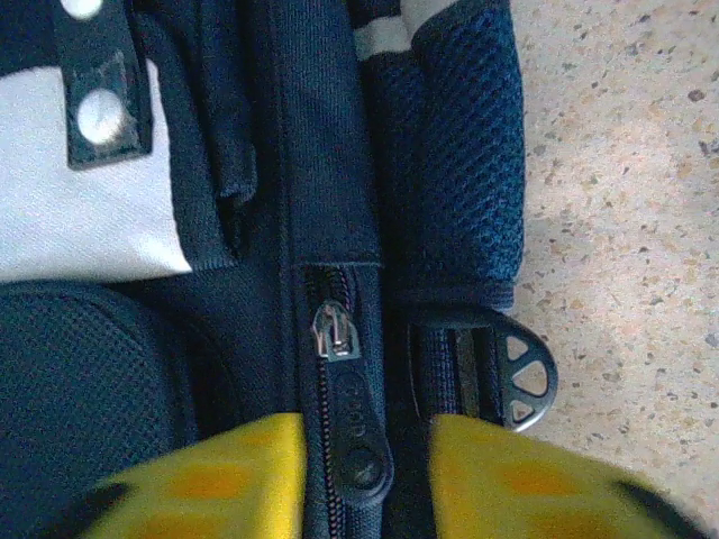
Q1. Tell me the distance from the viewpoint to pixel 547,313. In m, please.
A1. It's 0.140 m away.

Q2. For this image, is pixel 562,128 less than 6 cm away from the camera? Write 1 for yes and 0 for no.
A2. 0

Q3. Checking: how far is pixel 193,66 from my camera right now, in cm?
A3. 11.3 cm.

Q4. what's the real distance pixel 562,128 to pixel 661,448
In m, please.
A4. 0.102 m

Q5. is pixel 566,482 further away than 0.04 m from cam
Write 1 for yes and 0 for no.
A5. 1

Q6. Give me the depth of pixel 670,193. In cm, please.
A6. Depth: 12.7 cm.

